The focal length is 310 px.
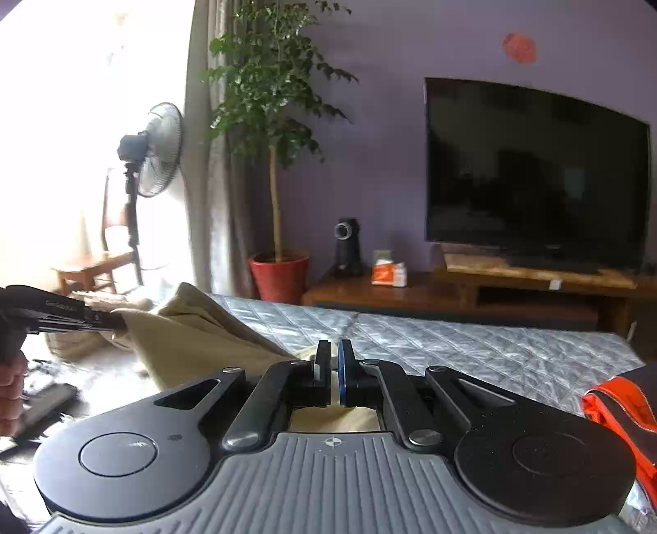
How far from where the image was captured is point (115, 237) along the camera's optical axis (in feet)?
4.422

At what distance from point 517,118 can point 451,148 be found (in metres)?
0.274

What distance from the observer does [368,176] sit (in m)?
1.294

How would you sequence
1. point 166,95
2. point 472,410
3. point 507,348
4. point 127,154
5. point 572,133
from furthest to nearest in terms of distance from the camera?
point 166,95 > point 127,154 > point 572,133 > point 507,348 > point 472,410

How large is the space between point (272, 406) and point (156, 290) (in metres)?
0.858

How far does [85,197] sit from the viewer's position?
1604 mm

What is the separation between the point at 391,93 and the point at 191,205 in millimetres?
989

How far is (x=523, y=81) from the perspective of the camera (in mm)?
945

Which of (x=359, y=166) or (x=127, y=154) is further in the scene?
(x=359, y=166)

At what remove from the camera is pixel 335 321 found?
1.908 feet

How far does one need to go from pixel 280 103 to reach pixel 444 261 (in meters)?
0.731

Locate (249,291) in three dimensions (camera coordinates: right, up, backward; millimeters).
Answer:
(-370, -55, -1300)

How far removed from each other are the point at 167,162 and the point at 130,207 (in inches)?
8.97

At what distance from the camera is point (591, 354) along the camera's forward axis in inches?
15.63

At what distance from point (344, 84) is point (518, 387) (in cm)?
134.7

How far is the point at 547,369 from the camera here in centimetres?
38.7

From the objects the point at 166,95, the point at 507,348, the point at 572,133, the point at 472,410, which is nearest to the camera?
the point at 472,410

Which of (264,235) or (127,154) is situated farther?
(264,235)

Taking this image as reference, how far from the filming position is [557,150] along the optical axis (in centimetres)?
78.7

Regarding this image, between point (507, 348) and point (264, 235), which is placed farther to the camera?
point (264, 235)

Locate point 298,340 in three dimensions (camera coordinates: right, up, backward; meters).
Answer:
(-0.063, -0.106, -0.520)

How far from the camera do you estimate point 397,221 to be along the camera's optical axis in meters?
1.316

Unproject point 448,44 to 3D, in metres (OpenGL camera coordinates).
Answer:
(0.506, 1.037, -0.996)
